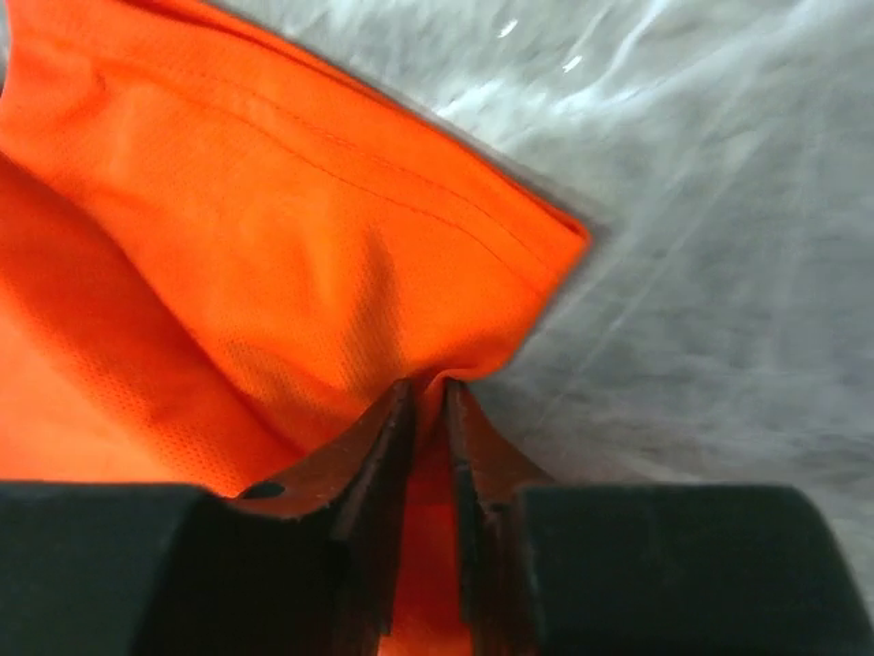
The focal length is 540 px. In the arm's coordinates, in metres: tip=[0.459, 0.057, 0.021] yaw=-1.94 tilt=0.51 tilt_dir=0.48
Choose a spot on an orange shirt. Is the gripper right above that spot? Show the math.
Orange shirt: pixel (243, 245)
Where the gripper would land: (428, 391)
Offset right in the image ≈ -0.055 m
Offset up in the image ≈ 0.034 m
Image right, in the arm's axes = (cos(yaw), sin(yaw)) = (cos(-1.94), sin(-1.94)) = (-0.361, -0.933)
Image up, in the arm's axes = (-sin(yaw), cos(yaw)) = (0.933, -0.361)
Move = offset right × image right + offset up × image up = -0.055 × (-0.361, -0.933) + 0.034 × (0.933, -0.361) = (0.052, 0.039) m
Goal = tip + move = (0.459, 0.057) + (0.052, 0.039) = (0.511, 0.096) m
Distance to move = √(0.052² + 0.039²) = 0.065 m
Lined up (within 0.02 m)? 0.065 ≥ 0.02, so no
